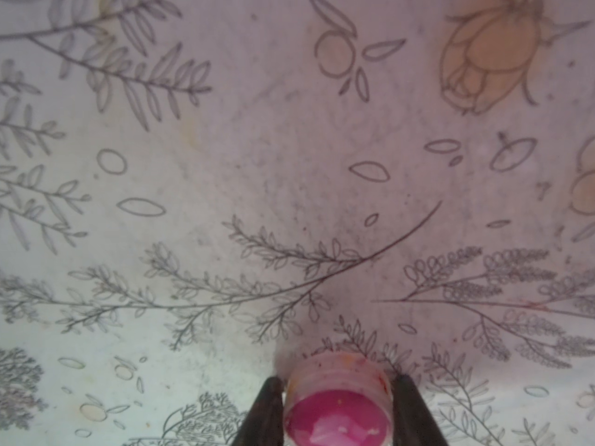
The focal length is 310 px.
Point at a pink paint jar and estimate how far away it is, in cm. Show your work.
Location: (337, 409)
Opposite edges: (284, 408), (391, 408)
Span in the image = 391 - 284 = 107 px
True span ~ 2.8 cm
Distance = focal length * true span / span in the image = 310 * 2.8 / 107 = 8.1 cm
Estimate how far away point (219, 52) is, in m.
0.060
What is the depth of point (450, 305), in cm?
8.4
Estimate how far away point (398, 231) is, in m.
0.078
